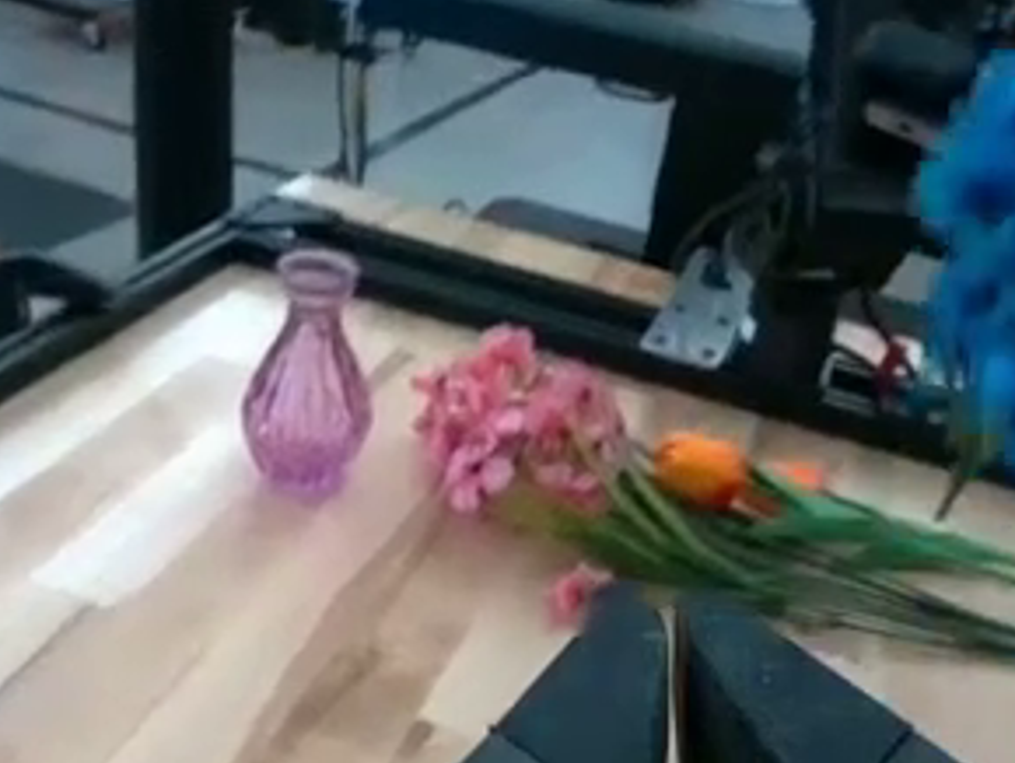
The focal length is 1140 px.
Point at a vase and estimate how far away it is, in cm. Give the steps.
Location: (313, 390)
Edge pixels: (306, 250), (306, 498)
Apparent size = 498 − 250 = 248 px
True size ≈ 11.8 cm
Distance = focal length × true size / apparent size = 1140 × 11.8 / 248 = 54.2 cm
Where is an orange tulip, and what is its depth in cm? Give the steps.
Location: (701, 467)
Edge pixels: (652, 454), (748, 486)
Apparent size = √((748 − 652)² + (486 − 454)²) = 101 px
True size ≈ 5.1 cm
Distance = focal length × true size / apparent size = 1140 × 5.1 / 101 = 57.6 cm
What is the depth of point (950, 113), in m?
0.39
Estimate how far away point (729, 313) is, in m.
0.75
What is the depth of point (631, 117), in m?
4.26
